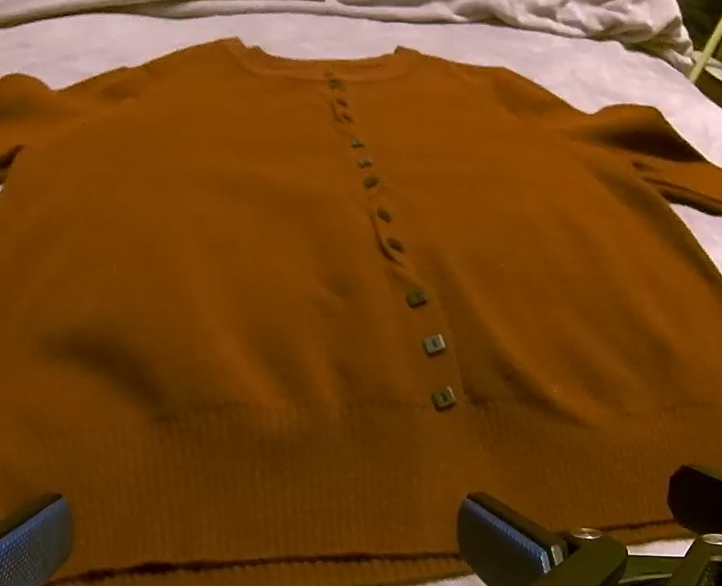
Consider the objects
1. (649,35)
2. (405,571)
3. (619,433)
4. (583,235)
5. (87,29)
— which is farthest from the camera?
(649,35)

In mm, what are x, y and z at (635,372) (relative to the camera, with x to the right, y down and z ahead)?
(153, 40, 307)

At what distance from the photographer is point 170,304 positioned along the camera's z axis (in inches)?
11.03

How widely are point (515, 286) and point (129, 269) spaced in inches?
8.19

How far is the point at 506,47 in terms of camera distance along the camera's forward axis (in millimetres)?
699

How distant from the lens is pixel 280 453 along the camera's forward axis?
23.9 centimetres

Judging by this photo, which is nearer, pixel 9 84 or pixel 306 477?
pixel 306 477

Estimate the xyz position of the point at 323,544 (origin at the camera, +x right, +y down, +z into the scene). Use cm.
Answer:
(-1.3, 9.8, 22.0)

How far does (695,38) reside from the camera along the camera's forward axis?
1.96 metres

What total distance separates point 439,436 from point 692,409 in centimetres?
15.6

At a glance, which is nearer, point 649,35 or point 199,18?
point 199,18

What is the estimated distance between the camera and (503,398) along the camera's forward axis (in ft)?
0.90

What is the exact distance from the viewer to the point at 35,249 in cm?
29.9

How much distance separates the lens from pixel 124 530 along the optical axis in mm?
207

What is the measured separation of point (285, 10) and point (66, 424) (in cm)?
61.9

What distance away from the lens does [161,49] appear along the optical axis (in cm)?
56.6

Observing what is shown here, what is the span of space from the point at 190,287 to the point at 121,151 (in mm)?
145

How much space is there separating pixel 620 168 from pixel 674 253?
98 millimetres

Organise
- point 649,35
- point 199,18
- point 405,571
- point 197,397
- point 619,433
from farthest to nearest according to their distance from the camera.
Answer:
point 649,35
point 199,18
point 619,433
point 197,397
point 405,571

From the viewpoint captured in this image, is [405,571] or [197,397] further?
[197,397]

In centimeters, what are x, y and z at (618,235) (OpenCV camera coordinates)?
(17.9, -4.2, 38.8)

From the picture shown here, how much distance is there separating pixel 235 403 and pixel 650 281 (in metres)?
0.27

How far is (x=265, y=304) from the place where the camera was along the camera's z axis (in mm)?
291
